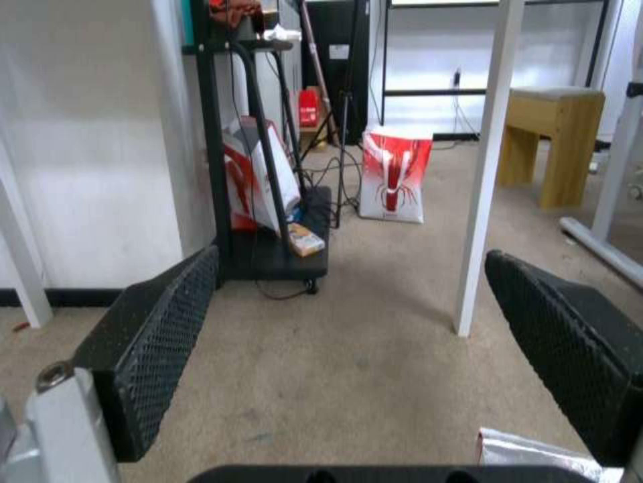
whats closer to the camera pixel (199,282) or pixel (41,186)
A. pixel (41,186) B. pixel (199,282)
B

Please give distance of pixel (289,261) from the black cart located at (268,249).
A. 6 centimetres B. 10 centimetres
B

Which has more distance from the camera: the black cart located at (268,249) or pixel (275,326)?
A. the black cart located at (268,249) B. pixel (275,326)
A

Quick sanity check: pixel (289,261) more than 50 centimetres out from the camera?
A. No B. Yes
B

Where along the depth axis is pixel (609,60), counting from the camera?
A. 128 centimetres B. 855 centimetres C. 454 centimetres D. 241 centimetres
D

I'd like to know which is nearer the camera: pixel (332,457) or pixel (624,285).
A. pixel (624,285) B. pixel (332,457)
B

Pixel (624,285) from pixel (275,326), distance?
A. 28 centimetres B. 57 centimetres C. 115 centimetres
C

